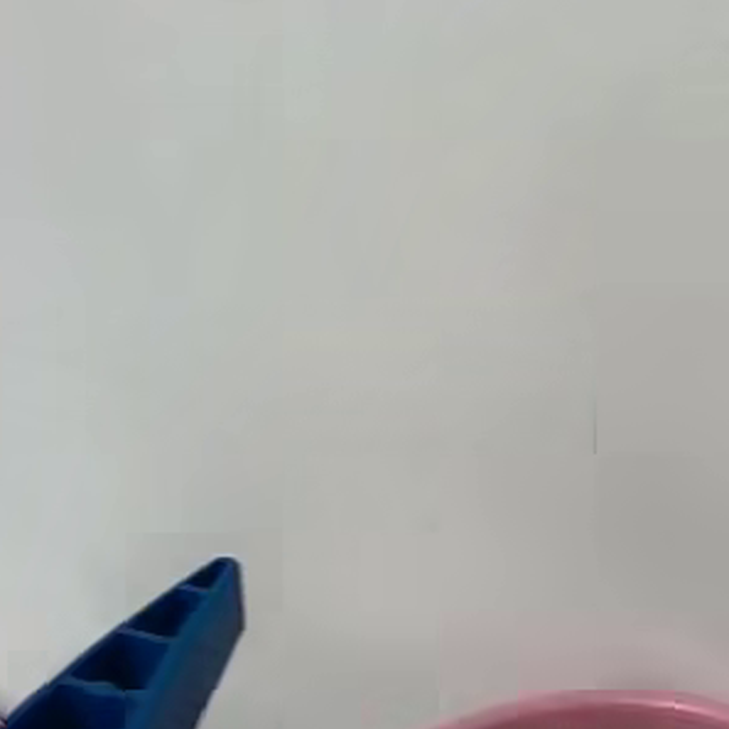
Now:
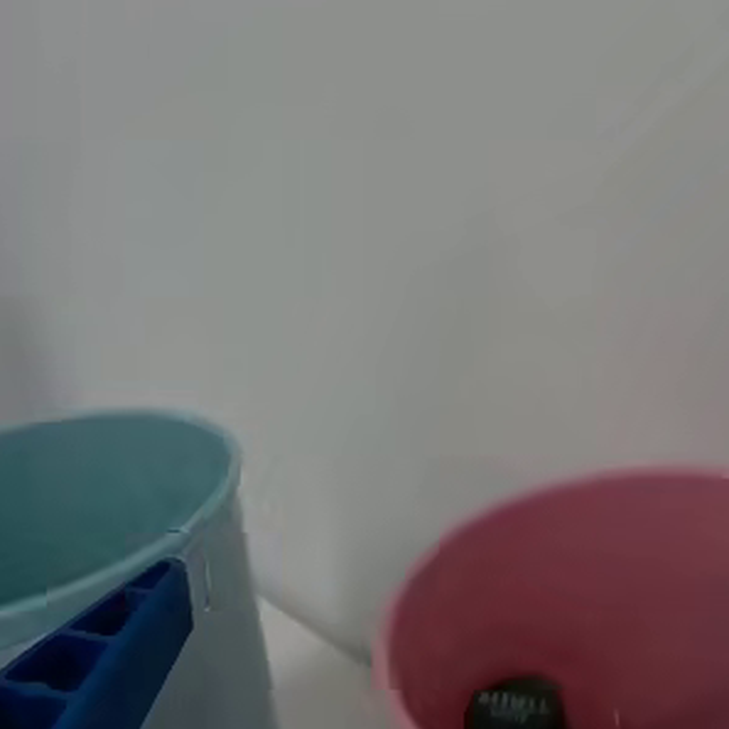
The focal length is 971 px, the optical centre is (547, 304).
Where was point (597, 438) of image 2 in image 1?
[450, 616]
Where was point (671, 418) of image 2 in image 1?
[550, 603]
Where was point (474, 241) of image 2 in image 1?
[247, 366]
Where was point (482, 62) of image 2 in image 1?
[219, 126]
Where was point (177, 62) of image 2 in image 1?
out of view
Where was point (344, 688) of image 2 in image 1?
out of view
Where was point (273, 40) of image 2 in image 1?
out of view
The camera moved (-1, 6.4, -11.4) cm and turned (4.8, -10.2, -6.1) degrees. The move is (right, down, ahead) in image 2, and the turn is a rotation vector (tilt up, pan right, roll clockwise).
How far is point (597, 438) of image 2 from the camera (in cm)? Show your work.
In image 1: (450, 616)
Lens distortion: small
Corrected for the turn = (450, 616) rotated by (-4.8, 10.2, 6.1) degrees = (585, 703)
Disparity in y = 703 - 438 = 265 px
Pixels from centre = 703 - 304 = 399 px
Depth = (focal length * move down - pixels from centre * move ahead) / disparity = (971 * 6.4 - 399 * (-11.4)) / 265 = (6214.4 - (-4548.6)) / 265 = 10763 / 265 = 40.6 cm
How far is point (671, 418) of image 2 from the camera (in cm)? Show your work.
In image 1: (550, 603)
Lens distortion: small
Corrected for the turn = (550, 603) rotated by (-4.8, 10.2, 6.1) degrees = (689, 708)
Disparity in y = 708 - 418 = 290 px
Pixels from centre = 708 - 304 = 404 px
Depth = (focal length * move down - pixels from centre * move ahead) / disparity = (971 * 6.4 - 404 * (-11.4)) / 290 = (6214.4 - (-4605.6)) / 290 = 10820 / 290 = 37.3 cm
